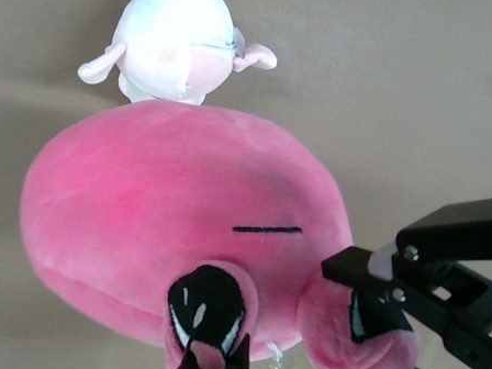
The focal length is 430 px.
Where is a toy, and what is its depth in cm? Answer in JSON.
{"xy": [177, 45], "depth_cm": 33.0}
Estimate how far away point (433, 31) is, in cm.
58.0
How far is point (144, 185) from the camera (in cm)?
18.4
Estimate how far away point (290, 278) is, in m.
0.17
